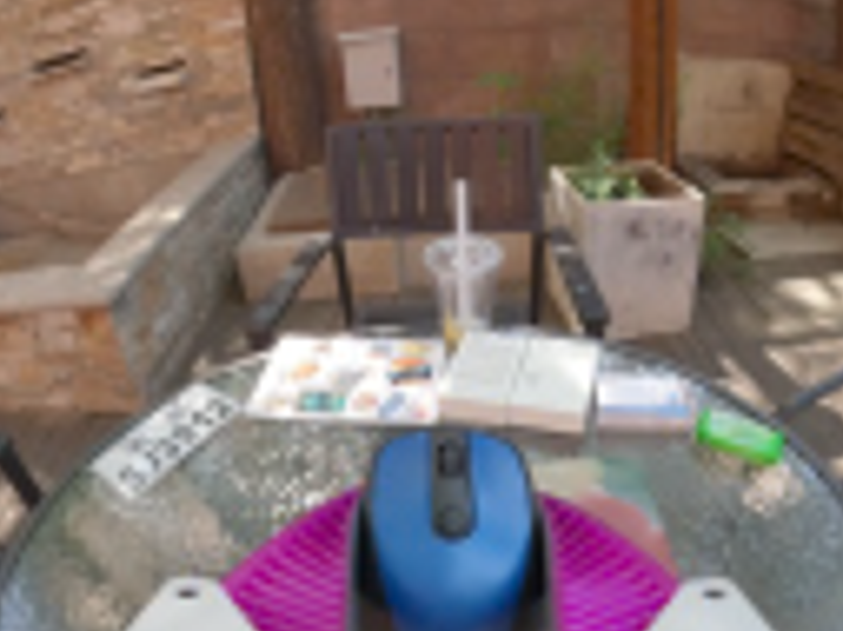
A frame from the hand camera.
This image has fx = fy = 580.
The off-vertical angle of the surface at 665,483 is 90 deg.
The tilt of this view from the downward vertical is 59 deg.
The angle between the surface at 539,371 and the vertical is 89 deg.
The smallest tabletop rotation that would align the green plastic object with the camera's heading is 49 deg.
